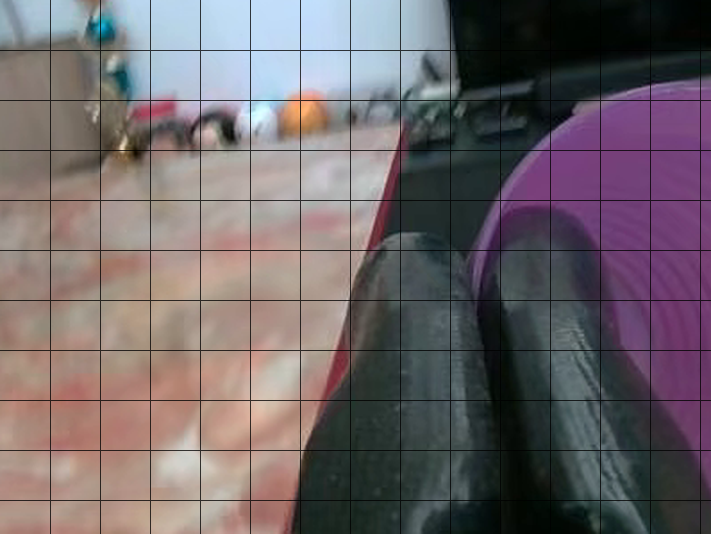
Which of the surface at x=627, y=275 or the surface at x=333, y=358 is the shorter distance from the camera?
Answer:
surface at x=627, y=275
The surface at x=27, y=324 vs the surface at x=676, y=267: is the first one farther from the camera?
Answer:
yep
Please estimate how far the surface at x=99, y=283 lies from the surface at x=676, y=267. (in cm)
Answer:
57.7
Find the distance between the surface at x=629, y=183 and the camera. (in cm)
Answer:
12.7
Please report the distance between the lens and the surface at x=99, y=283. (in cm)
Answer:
64.1
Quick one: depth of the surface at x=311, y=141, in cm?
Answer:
95.3
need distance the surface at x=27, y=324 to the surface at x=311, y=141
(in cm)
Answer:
46.6
